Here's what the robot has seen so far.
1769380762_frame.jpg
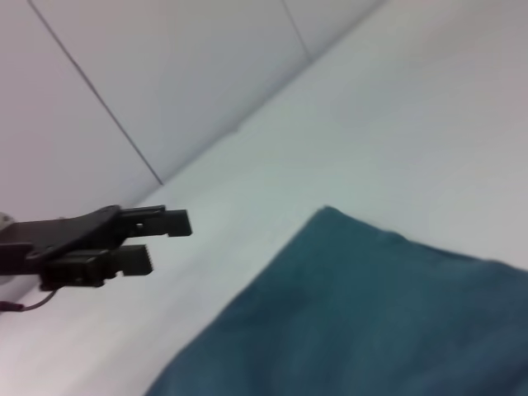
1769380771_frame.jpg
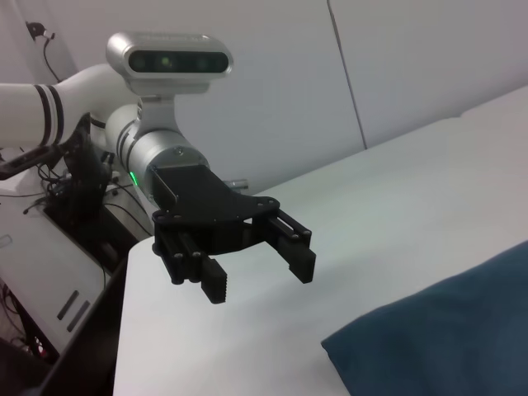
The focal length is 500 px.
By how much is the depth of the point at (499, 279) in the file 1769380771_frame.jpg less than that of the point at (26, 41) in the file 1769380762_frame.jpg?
27.5 cm

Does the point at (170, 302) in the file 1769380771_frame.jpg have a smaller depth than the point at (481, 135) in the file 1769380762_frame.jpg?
no

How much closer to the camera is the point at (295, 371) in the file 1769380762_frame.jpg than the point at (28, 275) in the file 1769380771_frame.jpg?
119.3 cm

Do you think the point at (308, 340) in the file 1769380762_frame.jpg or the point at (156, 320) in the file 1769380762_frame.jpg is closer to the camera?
the point at (308, 340) in the file 1769380762_frame.jpg

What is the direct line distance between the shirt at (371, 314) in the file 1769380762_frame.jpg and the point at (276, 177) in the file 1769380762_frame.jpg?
30.8 cm

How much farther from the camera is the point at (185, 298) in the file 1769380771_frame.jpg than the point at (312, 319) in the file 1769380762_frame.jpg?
21.9 cm

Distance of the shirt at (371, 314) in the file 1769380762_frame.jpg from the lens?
36.9 cm

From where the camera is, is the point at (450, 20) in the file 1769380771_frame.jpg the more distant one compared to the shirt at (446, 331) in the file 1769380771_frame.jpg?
yes

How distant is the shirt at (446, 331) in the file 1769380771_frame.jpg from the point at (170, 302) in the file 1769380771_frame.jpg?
33.8 cm

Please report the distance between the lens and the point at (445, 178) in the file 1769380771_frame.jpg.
66.3 cm

